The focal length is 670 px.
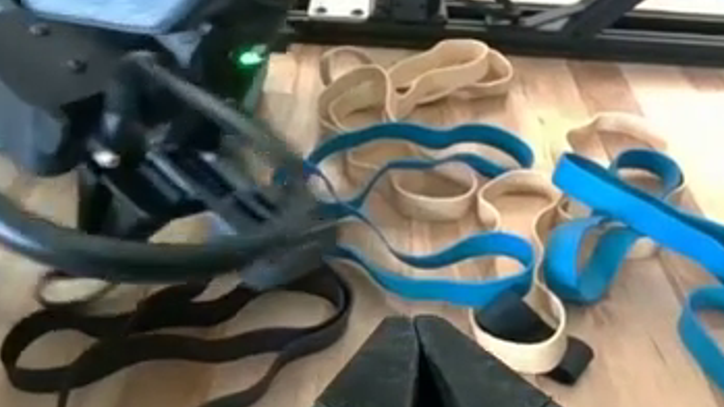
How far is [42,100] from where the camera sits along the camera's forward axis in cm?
19.8

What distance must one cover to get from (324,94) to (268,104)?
4.4cm

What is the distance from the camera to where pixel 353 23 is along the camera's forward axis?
1.837ft

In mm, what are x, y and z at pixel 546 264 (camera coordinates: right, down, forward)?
(89, 30, 324)

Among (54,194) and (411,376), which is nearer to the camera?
(411,376)

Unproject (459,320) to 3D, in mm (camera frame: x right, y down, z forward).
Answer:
(47, 56, 321)

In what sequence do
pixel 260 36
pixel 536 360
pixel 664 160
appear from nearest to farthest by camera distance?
1. pixel 260 36
2. pixel 536 360
3. pixel 664 160

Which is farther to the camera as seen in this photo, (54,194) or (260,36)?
(54,194)

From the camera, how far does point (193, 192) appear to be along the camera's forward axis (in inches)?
9.78

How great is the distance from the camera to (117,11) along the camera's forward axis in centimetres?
18.3

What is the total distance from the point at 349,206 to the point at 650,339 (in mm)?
167

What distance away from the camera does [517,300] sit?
302 millimetres

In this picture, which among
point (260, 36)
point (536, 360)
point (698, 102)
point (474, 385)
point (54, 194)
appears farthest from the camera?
point (698, 102)

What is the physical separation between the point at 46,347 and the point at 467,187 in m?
0.239

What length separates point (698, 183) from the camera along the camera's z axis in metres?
0.427

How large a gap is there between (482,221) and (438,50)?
0.179 m

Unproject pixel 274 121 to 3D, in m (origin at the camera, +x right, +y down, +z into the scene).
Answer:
(-0.059, -0.056, 0.463)

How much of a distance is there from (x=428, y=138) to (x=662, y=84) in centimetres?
23.5

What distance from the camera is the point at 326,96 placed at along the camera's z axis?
46.6cm

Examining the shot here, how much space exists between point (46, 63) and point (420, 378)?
0.571ft

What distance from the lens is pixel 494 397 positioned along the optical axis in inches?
2.94

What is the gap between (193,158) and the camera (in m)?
0.252

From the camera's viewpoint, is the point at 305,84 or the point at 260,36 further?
the point at 305,84
